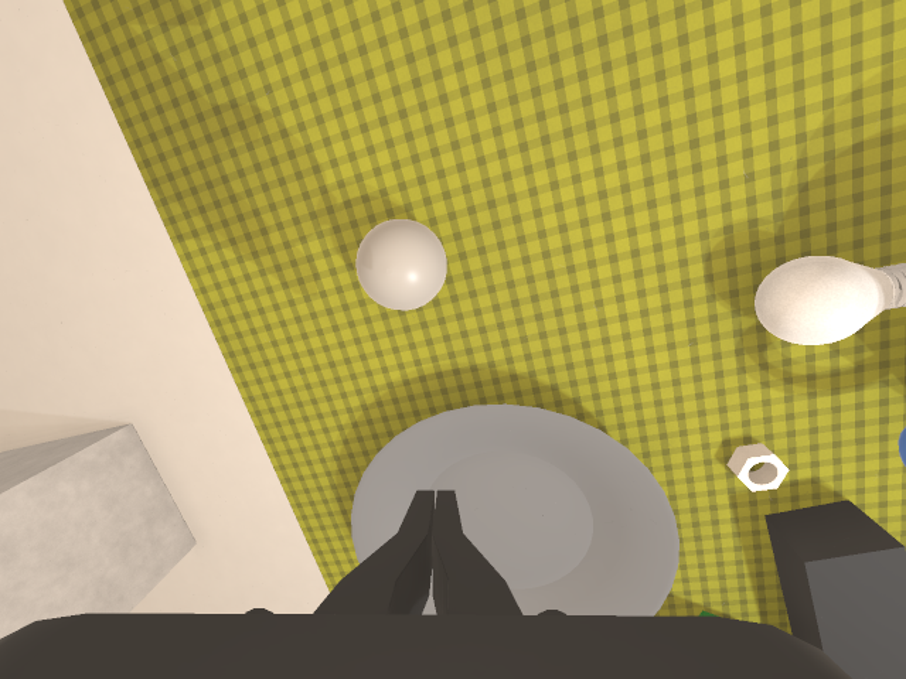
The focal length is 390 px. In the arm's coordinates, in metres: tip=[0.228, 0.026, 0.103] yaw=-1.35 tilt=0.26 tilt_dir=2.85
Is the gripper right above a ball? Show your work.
Ball: at (401, 265)
Where the gripper would land: (473, 368)
Gap right in the picture ≈ -0.026 m
Gap up in the picture ≈ 0.059 m
Picture right, in the arm's axes = (cos(yaw), sin(yaw)) = (cos(-1.35), sin(-1.35)) = (0.219, -0.976)
Picture up, in the arm's axes = (-sin(yaw), cos(yaw)) = (0.976, 0.219)
Move = gap right · picture right + gap up · picture up = -0.026 · (0.219, -0.976) + 0.059 · (0.976, 0.219) = (0.052, 0.038) m
Target = tip + move = (0.228, 0.026) + (0.052, 0.038) = (0.280, 0.064) m
Distance to move = √(0.052² + 0.038²) = 0.064 m
Lined up (within 0.02 m)? 0.064 ≥ 0.02, so no
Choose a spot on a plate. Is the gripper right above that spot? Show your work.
Plate: at (532, 507)
Where the gripper would land: (473, 368)
Gap right in the picture ≈ 0.034 m
Gap up in the picture ≈ -0.080 m
Picture right, in the arm's axes = (cos(yaw), sin(yaw)) = (cos(-1.35), sin(-1.35)) = (0.219, -0.976)
Picture up, in the arm's axes = (-sin(yaw), cos(yaw)) = (0.976, 0.219)
Move = gap right · picture right + gap up · picture up = 0.034 · (0.219, -0.976) + (-0.080) · (0.976, 0.219) = (-0.071, -0.051) m
Target = tip + move = (0.228, 0.026) + (-0.071, -0.051) = (0.157, -0.025) m
Distance to move = √((-0.071)² + (-0.051)²) = 0.087 m
Lined up (within 0.02 m)? 0.087 ≥ 0.02, so no
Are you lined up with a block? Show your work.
Block: at (844, 586)
Where the gripper would land: (473, 368)
Gap right in the picture ≈ 0.172 m
Gap up in the picture ≈ -0.086 m
Picture right, in the arm's axes = (cos(yaw), sin(yaw)) = (cos(-1.35), sin(-1.35)) = (0.219, -0.976)
Picture up, in the arm's axes = (-sin(yaw), cos(yaw)) = (0.976, 0.219)
Move = gap right · picture right + gap up · picture up = 0.172 · (0.219, -0.976) + (-0.086) · (0.976, 0.219) = (-0.046, -0.187) m
Target = tip + move = (0.228, 0.026) + (-0.046, -0.187) = (0.182, -0.161) m
Distance to move = √((-0.046)² + (-0.187)²) = 0.193 m
Lined up (within 0.02 m)? 0.193 ≥ 0.02, so no
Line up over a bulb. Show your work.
Bulb: at (826, 297)
Where the gripper would land: (473, 368)
Gap right in the picture ≈ 0.131 m
Gap up in the picture ≈ 0.048 m
Picture right, in the arm's axes = (cos(yaw), sin(yaw)) = (cos(-1.35), sin(-1.35)) = (0.219, -0.976)
Picture up, in the arm's axes = (-sin(yaw), cos(yaw)) = (0.976, 0.219)
Move = gap right · picture right + gap up · picture up = 0.131 · (0.219, -0.976) + 0.048 · (0.976, 0.219) = (0.076, -0.117) m
Target = tip + move = (0.228, 0.026) + (0.076, -0.117) = (0.304, -0.091) m
Distance to move = √(0.076² + (-0.117)²) = 0.140 m
Lined up before the move (within 0.02 m)? 0.140 ≥ 0.02, so no
